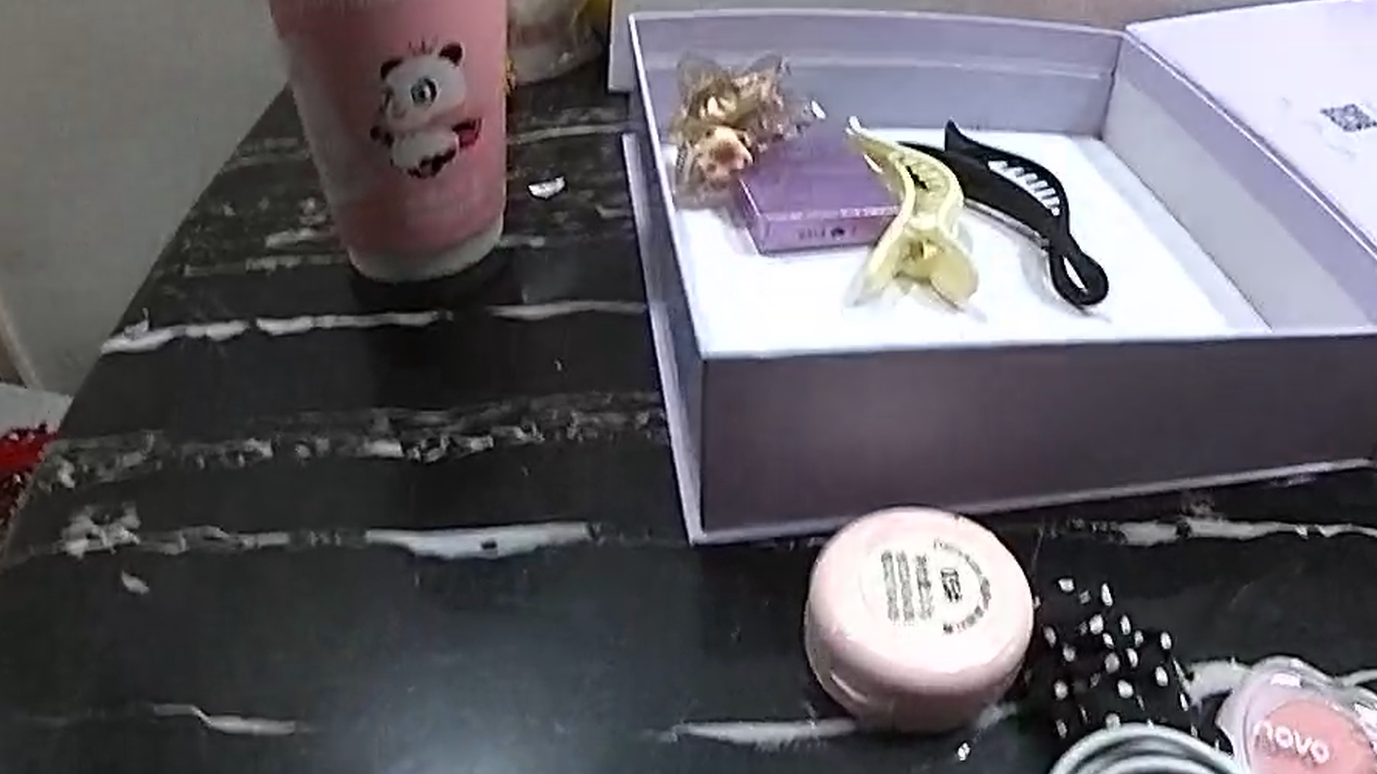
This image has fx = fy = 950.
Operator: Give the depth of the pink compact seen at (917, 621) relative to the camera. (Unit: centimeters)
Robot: 19.4 cm from the camera.
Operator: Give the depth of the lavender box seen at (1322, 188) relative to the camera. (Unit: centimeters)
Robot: 27.6 cm from the camera.
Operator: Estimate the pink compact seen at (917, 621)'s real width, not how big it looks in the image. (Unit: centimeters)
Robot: Close to 4.8 cm.
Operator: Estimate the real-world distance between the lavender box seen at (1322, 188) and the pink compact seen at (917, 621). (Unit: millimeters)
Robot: ~223 mm
